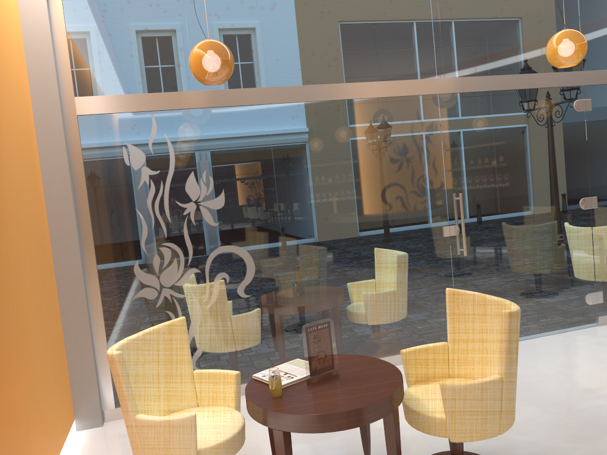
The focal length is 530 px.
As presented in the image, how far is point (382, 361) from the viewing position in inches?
123

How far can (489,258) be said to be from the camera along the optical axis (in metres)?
5.16

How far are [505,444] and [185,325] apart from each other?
2.17m

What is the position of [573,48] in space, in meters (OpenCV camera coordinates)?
(2.07, -1.37, 4.03)

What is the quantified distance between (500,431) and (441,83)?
326 cm

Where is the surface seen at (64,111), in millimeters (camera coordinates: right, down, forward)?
(-1881, -916, 4134)

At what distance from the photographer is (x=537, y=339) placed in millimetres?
5304

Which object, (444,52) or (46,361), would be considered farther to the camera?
(444,52)

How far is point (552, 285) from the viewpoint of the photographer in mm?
5355

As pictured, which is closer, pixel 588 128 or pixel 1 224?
pixel 1 224

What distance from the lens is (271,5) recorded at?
4.51 m

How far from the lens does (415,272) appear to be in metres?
4.97

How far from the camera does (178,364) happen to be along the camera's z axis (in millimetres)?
3267

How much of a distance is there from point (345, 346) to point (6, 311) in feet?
9.44

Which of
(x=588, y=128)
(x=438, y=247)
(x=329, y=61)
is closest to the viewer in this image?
(x=329, y=61)

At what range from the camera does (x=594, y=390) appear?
13.1ft

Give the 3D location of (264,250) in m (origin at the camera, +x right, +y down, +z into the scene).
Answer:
(-0.34, 0.20, 4.59)

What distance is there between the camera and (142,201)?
4.32 m

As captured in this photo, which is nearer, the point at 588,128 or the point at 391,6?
the point at 391,6

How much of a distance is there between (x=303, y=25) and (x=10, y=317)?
10.7 ft

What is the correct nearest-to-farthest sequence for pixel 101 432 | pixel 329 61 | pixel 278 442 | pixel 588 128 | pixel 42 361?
pixel 278 442, pixel 42 361, pixel 101 432, pixel 329 61, pixel 588 128

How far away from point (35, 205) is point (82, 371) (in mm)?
1376

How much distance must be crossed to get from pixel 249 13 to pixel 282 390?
3.18 metres
